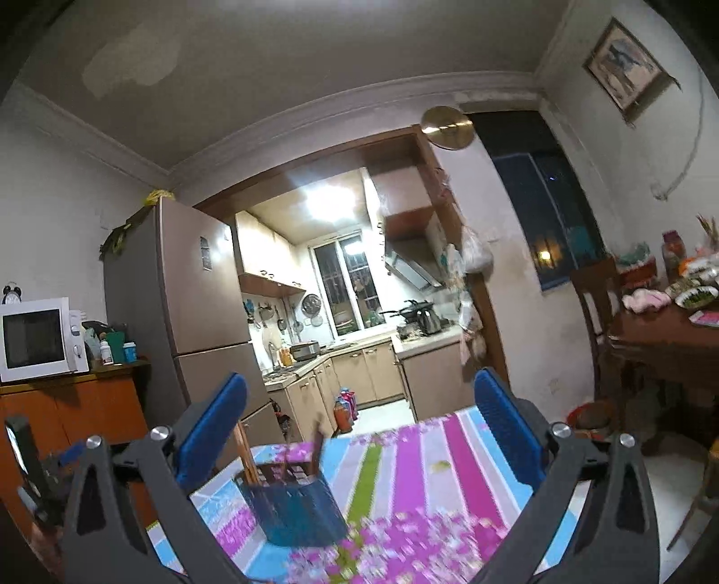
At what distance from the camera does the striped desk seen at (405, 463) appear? roughly 1.7 feet
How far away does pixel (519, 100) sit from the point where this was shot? roughly 4.9 feet
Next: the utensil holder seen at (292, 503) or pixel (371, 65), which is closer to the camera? the utensil holder seen at (292, 503)
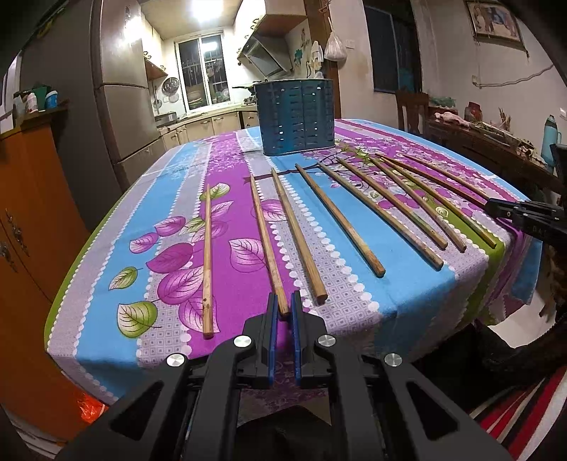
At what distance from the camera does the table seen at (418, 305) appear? roughly 0.4 feet
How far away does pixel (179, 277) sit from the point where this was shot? roughly 0.5 feet
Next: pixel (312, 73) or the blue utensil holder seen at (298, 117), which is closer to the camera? the blue utensil holder seen at (298, 117)
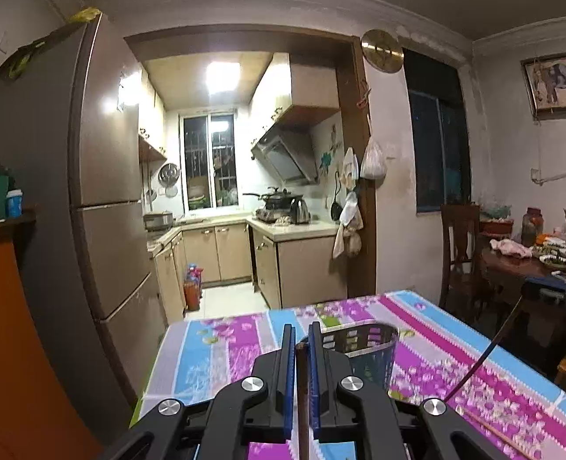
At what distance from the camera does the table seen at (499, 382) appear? roughly 1.1 feet
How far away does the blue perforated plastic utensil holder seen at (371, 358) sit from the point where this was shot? roughly 1.1 feet
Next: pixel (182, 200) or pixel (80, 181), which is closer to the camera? pixel (80, 181)
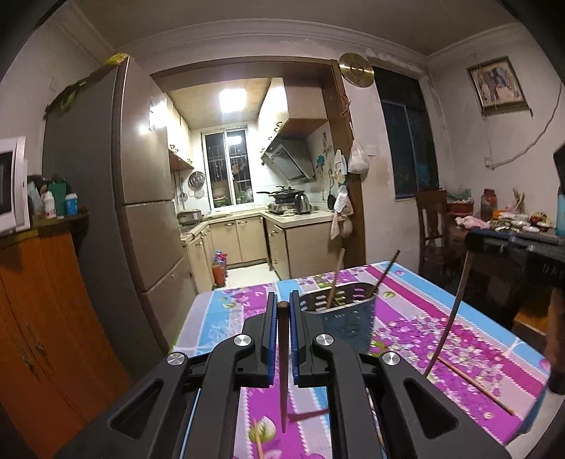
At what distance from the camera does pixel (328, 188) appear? roughly 6.8 feet
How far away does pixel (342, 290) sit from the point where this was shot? roughly 1.3 feet
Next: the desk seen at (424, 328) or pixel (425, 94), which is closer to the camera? the desk seen at (424, 328)
